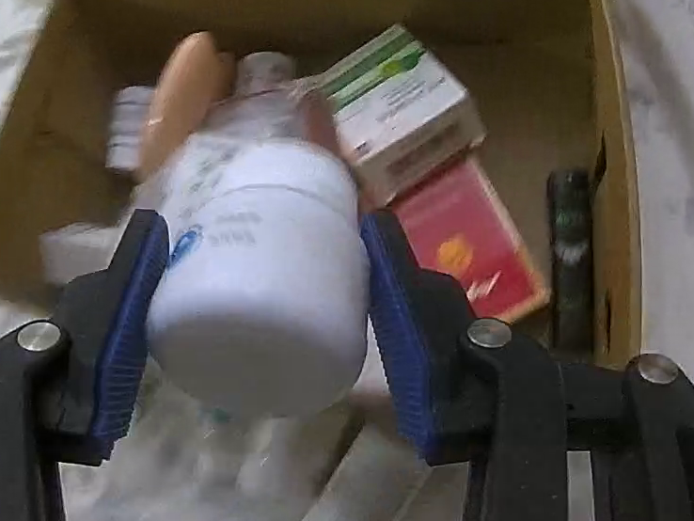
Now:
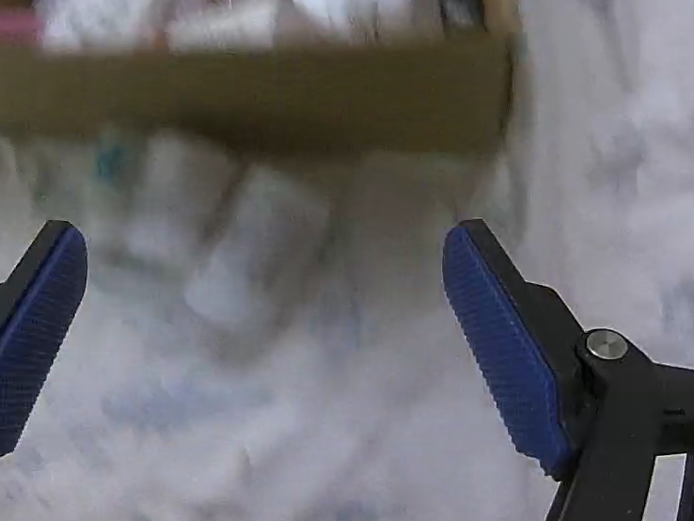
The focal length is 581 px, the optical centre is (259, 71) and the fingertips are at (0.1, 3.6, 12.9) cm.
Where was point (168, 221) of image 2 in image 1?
[278, 470]
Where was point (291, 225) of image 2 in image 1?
[399, 481]
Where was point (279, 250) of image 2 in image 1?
[388, 501]
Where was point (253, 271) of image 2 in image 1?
[361, 516]
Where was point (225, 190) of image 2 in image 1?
[334, 447]
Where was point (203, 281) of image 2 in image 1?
[311, 520]
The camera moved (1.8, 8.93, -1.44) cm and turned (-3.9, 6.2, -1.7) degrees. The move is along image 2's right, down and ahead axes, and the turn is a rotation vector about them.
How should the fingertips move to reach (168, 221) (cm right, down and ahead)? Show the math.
Same point in image 1: (278, 470)
Lens distortion: too large to triangulate
Depth ≈ 21.9 cm
Right of the camera ≈ -3.5 cm
Down from the camera ≈ 5.8 cm
Offset = (right, down, depth) − fingertips = (-3.5, 5.8, 21.9) − (0.1, 3.6, 12.9) = (-3.6, 2.2, 9.0) cm
Would closing now pinch that exact spot? no
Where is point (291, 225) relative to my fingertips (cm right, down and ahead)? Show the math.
Same point in image 1: (399, 481)
Lens distortion: too large to triangulate
Depth ≈ 20.5 cm
Right of the camera ≈ 1.1 cm
Down from the camera ≈ 5.6 cm
Offset = (right, down, depth) − fingertips = (1.1, 5.6, 20.5) − (0.1, 3.6, 12.9) = (1.0, 2.0, 7.6) cm
Would closing now pinch that exact spot? no
